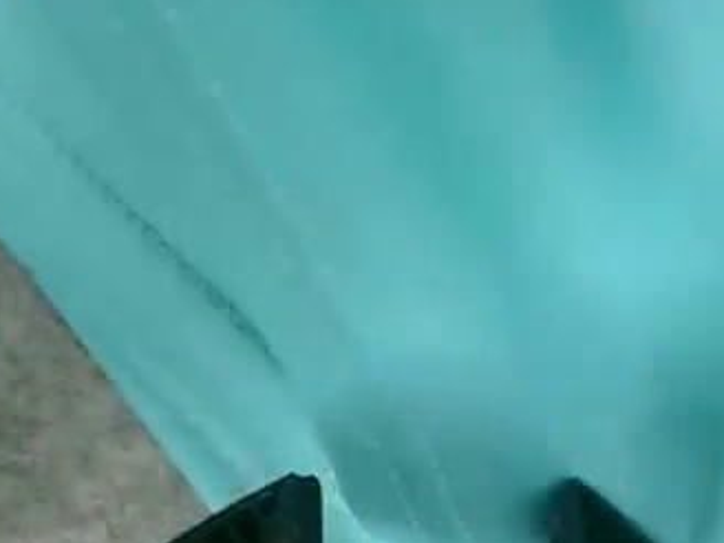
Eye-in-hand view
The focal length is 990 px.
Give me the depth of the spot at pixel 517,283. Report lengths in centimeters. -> 12.4 centimeters.
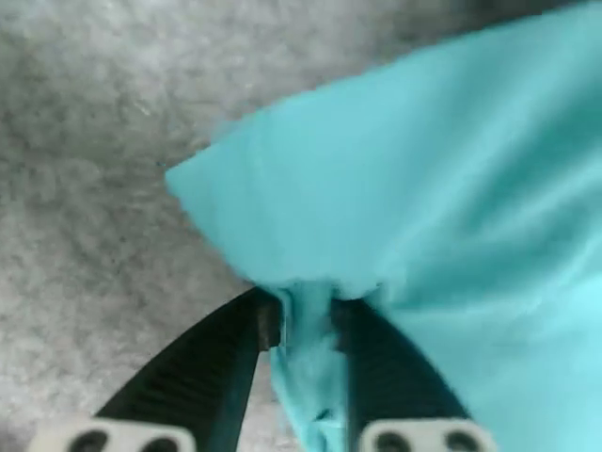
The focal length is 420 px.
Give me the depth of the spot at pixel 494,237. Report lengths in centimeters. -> 10.4 centimeters.
